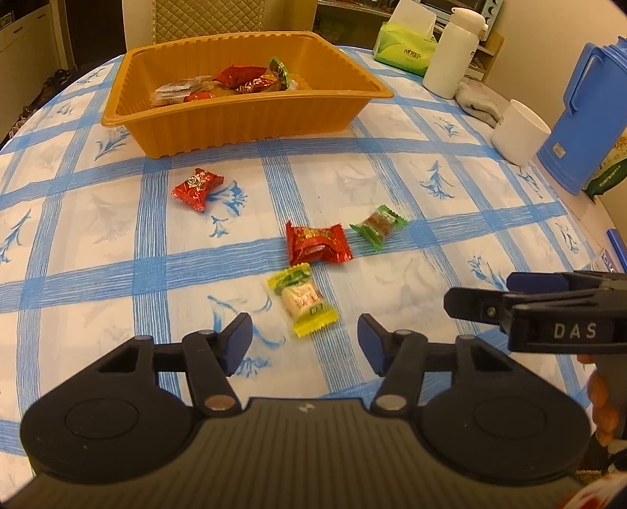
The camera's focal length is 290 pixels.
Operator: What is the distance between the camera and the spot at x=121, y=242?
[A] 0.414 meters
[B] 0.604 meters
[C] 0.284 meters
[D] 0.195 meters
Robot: D
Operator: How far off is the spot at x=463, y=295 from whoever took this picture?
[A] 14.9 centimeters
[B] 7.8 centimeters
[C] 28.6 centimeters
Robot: A
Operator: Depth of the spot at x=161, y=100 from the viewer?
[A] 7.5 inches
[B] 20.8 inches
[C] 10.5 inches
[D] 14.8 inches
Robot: C
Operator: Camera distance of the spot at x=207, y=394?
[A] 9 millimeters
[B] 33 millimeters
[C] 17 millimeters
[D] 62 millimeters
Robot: D
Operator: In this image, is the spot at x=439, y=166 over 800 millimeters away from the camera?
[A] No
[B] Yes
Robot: A
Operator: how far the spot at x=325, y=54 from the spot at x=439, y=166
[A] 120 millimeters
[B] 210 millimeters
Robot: B
